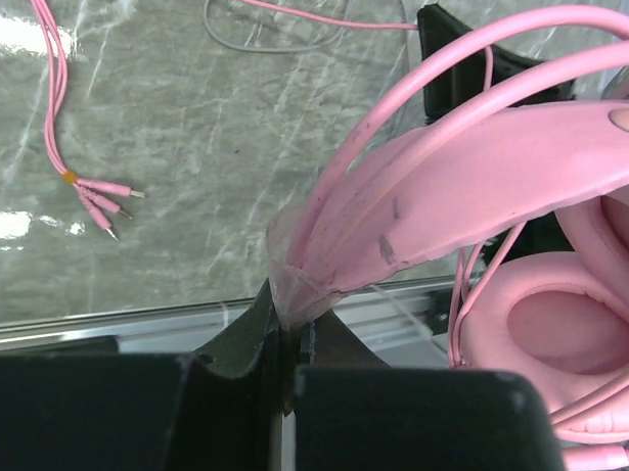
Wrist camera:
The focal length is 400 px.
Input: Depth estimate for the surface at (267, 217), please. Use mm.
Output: 425 millimetres
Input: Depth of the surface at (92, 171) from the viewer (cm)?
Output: 33.4 centimetres
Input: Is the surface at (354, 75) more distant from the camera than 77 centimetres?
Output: Nope
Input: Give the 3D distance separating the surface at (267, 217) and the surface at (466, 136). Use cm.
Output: 33.9 centimetres
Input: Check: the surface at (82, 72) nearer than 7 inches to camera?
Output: Nope
